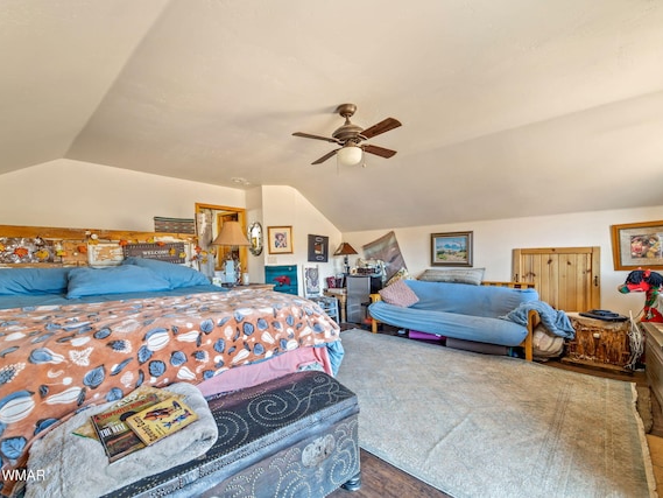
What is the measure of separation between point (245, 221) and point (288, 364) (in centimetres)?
353

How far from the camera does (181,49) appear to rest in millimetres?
1588

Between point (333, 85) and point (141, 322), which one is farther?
point (333, 85)

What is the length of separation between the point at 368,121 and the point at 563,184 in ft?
7.91

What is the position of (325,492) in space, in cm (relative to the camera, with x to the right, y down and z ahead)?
(-3, 112, 133)

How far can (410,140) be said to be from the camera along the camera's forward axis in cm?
307

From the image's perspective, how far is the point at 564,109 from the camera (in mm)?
2480

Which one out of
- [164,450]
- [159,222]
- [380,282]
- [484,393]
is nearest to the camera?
[164,450]

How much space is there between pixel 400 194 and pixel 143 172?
3535mm

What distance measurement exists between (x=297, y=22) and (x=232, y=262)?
351 cm

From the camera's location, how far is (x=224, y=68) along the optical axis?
177cm

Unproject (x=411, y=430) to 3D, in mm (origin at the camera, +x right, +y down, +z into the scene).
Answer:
(530, 1209, 1937)

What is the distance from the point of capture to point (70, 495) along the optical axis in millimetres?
793

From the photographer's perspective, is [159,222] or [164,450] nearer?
[164,450]

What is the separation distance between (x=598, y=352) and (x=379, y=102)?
10.6 feet

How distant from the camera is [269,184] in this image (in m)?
4.63

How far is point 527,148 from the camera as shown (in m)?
3.01

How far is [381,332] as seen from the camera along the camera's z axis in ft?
14.1

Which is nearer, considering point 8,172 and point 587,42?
point 587,42

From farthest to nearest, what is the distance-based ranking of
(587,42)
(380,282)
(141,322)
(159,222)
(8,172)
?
(380,282), (159,222), (8,172), (587,42), (141,322)

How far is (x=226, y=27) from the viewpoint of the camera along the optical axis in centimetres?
145

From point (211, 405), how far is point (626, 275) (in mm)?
4360

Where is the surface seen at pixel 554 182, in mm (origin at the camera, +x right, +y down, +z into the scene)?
(2496, -749, 3322)
